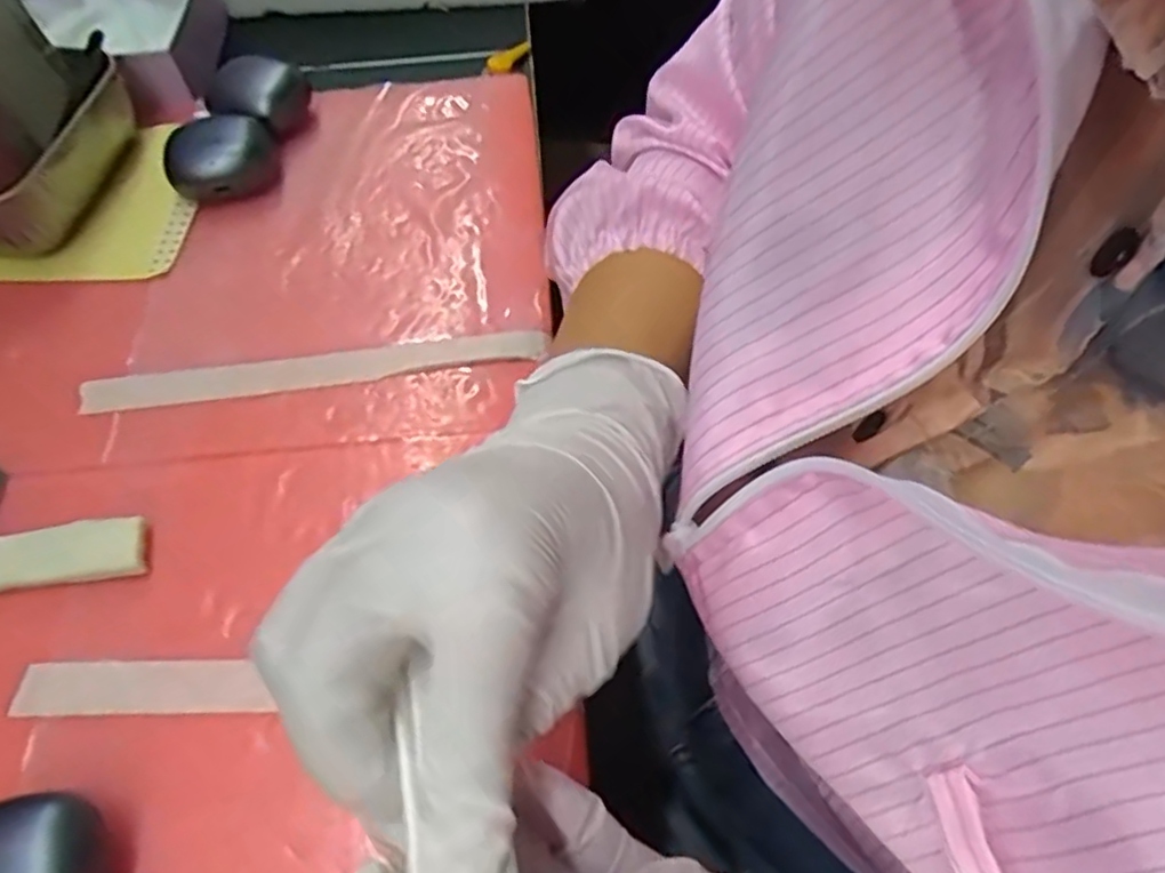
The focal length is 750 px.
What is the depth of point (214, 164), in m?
0.394
